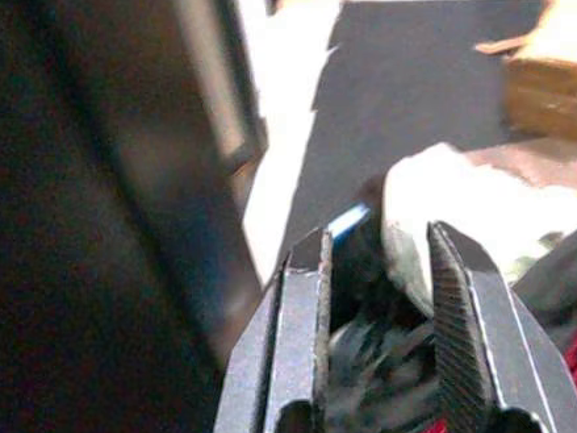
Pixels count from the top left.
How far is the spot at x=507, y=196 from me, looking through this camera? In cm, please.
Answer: 38.7 cm
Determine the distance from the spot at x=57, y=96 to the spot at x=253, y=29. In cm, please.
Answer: 102.1 cm
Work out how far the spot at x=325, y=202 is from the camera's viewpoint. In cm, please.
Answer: 114.7 cm
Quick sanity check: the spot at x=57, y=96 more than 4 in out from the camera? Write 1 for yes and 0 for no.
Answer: 1
